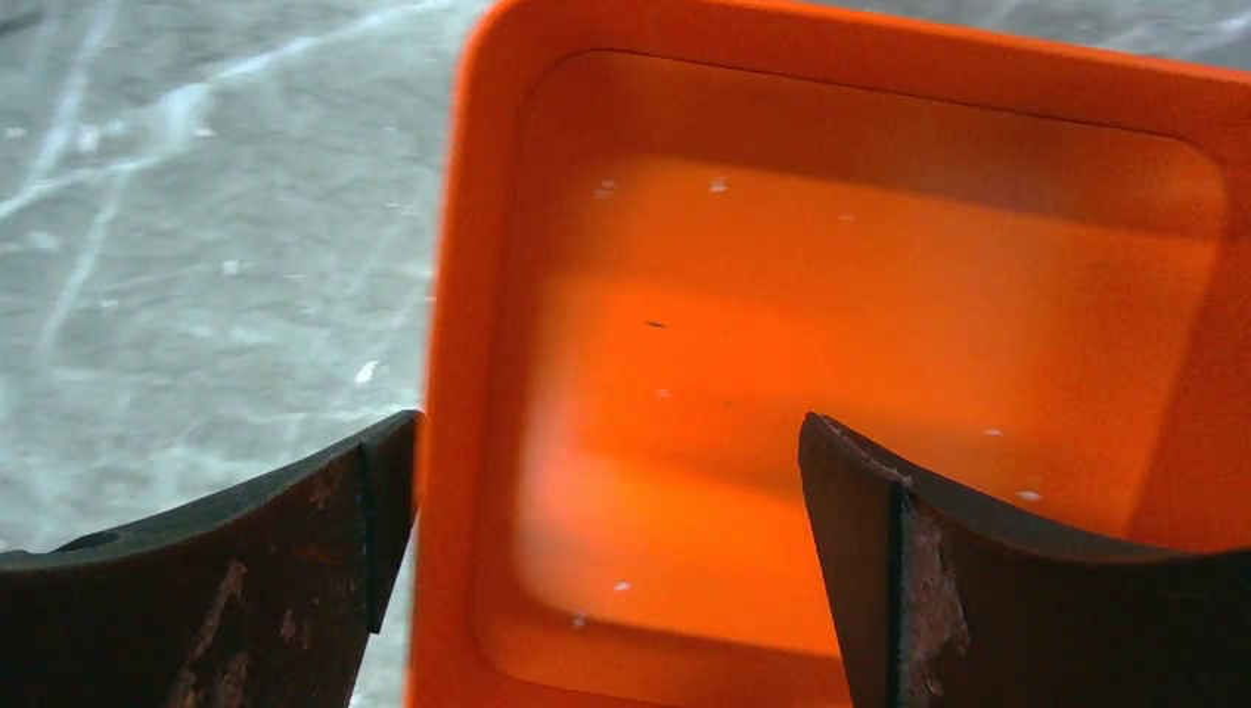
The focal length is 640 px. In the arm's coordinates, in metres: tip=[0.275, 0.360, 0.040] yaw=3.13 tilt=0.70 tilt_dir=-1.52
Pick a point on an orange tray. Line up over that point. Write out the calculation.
Orange tray: at (779, 191)
Spot straight below the gripper: (622, 399)
Gap right in the image: about 0.041 m
Gap up in the image: about 0.056 m
Image right, in the arm's axes = (cos(yaw), sin(yaw)) = (cos(3.13), sin(3.13)) = (-1.000, 0.012)
Image up, in the arm's axes = (-sin(yaw), cos(yaw)) = (-0.012, -1.000)
Move = gap right * image right + gap up * image up = 0.041 * (-1.000, 0.012) + 0.056 * (-0.012, -1.000) = (-0.042, -0.056) m
Goal = tip + move = (0.275, 0.360) + (-0.042, -0.056) = (0.233, 0.304) m
Distance to move = sqrt((-0.042)^2 + (-0.056)^2) = 0.070 m
Lined up to begin with (within 0.02 m)? 0.070 >= 0.02, so no
